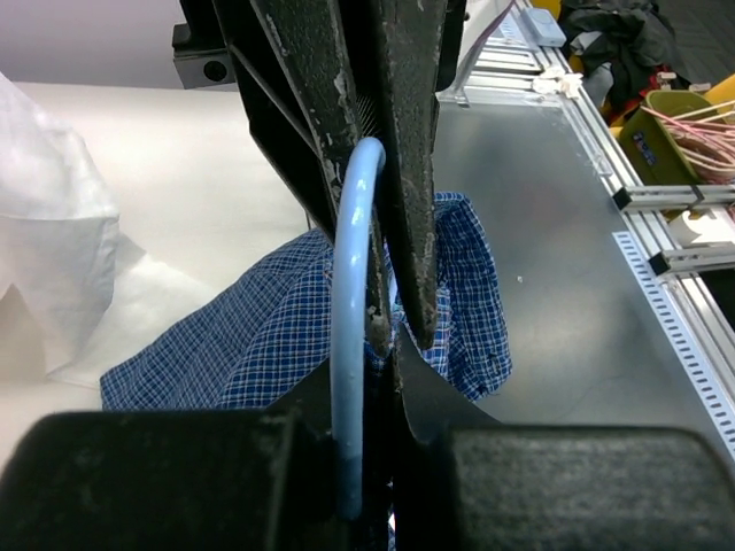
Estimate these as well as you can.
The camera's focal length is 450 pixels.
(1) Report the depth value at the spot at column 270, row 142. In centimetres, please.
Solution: Approximately 12.3 cm.
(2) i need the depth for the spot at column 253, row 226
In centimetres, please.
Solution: 55.2 cm, roughly.
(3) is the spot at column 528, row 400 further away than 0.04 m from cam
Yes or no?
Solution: yes
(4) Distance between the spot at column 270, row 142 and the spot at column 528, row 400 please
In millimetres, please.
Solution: About 92 mm, straight-line.
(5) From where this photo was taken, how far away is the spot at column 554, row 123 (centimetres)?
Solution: Maybe 80.8 cm.
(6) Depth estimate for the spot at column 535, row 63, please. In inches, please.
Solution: 34.6 in from the camera.
